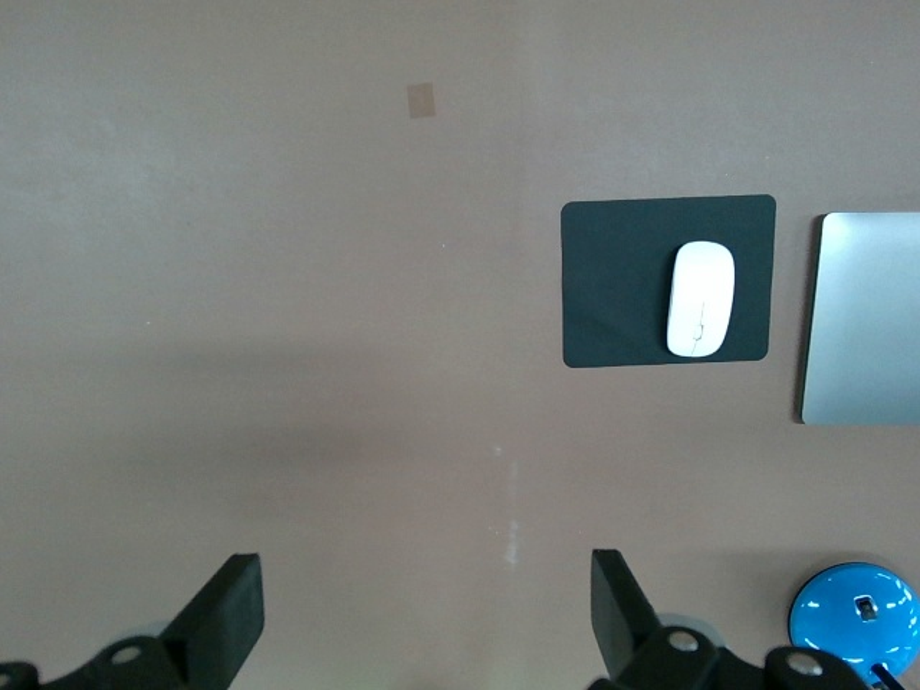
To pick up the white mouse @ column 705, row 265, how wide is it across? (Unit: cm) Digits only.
5.9
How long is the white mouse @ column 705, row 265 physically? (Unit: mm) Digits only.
114
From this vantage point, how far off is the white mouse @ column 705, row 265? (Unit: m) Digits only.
0.535
